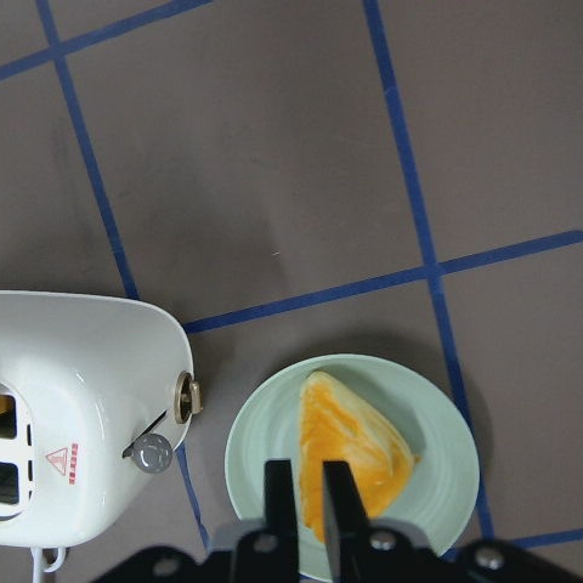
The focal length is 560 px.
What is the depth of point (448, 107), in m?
0.404
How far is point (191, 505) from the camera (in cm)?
50.3
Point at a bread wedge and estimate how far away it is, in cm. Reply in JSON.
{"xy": [352, 448], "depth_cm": 41.8}
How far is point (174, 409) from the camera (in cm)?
41.0
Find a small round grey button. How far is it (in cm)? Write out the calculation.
Pixel: (153, 452)
Opposite edges: (137, 440), (168, 467)
Apparent span = sqrt((168 - 137)^2 + (467 - 440)^2) = 41 px
Actual span ≈ 2.4 cm
Depth = focal length * actual span / apparent span = 560 * 2.4 / 41 = 32.8 cm
